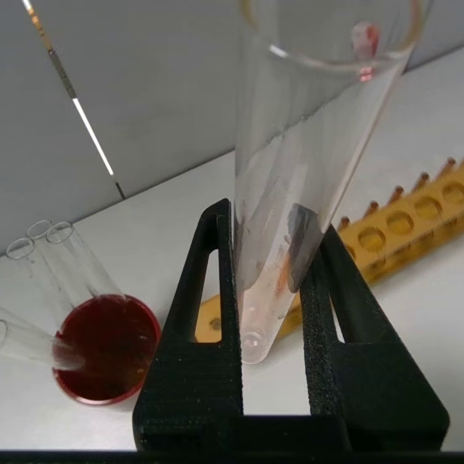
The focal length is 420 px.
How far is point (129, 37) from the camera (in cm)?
32.6
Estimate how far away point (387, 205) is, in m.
0.346
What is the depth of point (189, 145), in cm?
45.6
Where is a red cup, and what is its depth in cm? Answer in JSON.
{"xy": [111, 329], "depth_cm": 34.6}
